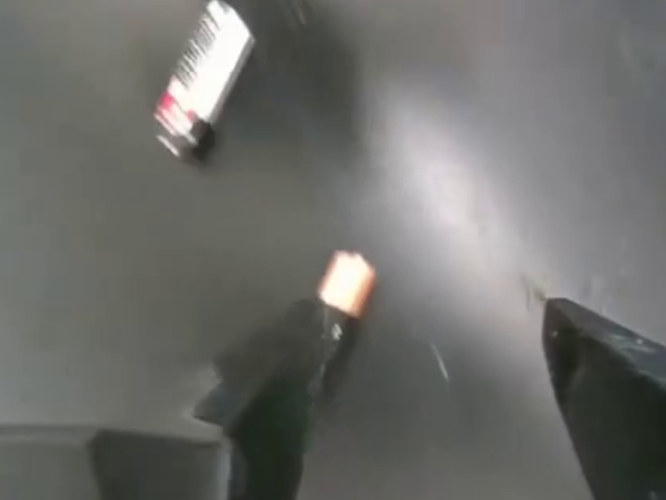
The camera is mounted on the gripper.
The left-right offset of the whitish battery with respect to the end effector is 2.8 inches left.
Ignoring sideways offset, the whitish battery is ahead of the fingertips along the tool axis by 3.3 inches.
